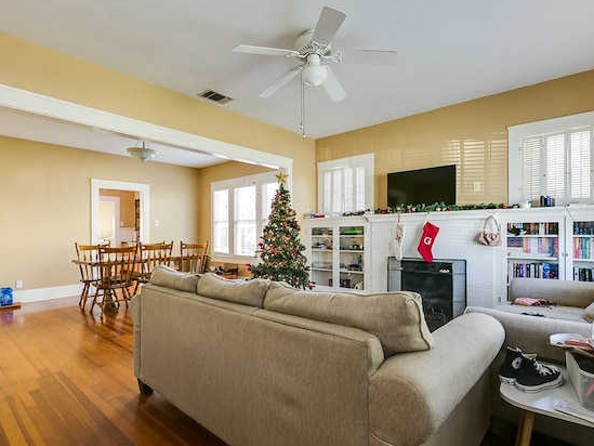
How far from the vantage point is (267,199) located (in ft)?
22.1

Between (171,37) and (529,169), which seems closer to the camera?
(171,37)

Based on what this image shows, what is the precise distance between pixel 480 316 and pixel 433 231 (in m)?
2.77

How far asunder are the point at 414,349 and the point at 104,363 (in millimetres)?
2869

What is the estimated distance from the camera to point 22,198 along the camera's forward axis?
5772 mm

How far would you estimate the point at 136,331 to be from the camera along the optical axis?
247 centimetres

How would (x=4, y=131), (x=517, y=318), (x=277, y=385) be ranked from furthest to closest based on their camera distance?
1. (x=4, y=131)
2. (x=517, y=318)
3. (x=277, y=385)

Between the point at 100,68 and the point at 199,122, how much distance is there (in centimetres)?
121

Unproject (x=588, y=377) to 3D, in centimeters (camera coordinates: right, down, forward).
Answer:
(111, 59, 122)

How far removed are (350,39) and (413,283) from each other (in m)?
3.09

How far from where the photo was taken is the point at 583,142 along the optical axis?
3608mm

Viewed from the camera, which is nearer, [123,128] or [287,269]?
[123,128]

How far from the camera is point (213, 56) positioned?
3384 mm

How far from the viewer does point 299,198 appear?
578cm

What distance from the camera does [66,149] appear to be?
247 inches

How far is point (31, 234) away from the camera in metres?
5.86

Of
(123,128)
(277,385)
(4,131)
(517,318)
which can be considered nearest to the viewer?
(277,385)

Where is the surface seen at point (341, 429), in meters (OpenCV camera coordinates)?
(0.16, 0.76, 1.21)

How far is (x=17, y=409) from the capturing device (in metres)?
2.26

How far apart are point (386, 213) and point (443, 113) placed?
63.2 inches

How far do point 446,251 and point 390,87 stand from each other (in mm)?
2205

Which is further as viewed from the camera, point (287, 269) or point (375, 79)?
point (287, 269)

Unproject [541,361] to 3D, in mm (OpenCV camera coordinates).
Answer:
(1273, 718, 1678)
